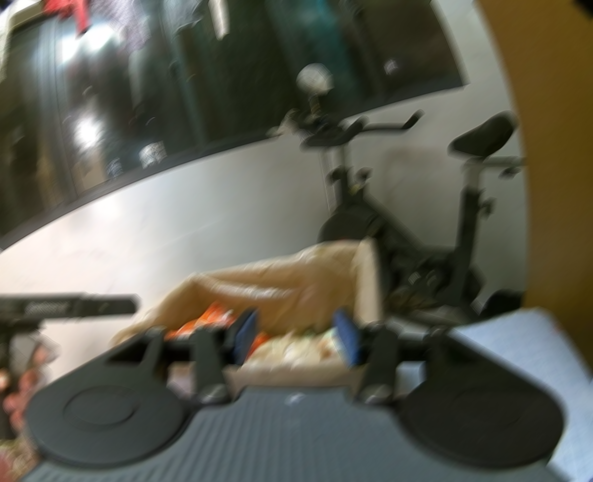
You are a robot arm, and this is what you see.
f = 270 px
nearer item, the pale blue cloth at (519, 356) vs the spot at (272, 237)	The pale blue cloth at (519, 356).
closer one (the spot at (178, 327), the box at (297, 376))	The box at (297, 376).
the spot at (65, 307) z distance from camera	6.4 inches.
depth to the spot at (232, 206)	50.6 inches.
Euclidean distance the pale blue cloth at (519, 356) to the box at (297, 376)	14.7 inches.
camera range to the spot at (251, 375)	7.0 inches.
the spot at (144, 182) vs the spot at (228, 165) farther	The spot at (228, 165).
